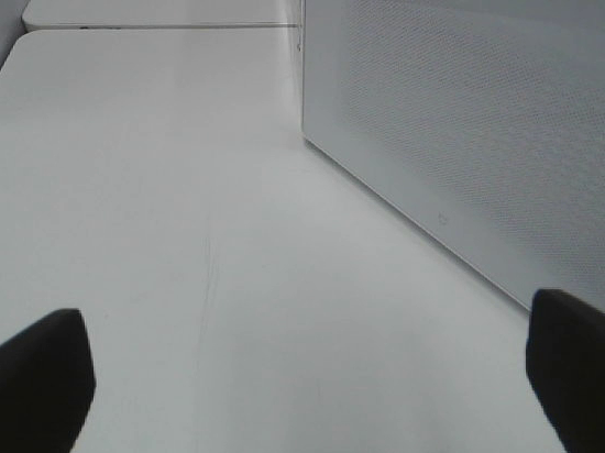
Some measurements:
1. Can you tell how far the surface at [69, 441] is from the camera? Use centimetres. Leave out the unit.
11.4
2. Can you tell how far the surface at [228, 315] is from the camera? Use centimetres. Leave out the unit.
42.7
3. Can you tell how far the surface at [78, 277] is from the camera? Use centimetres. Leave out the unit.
45.0
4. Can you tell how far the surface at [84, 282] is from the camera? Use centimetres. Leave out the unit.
44.6
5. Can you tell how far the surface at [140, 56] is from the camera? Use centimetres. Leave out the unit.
64.8
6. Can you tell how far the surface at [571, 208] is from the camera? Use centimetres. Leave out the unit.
33.5
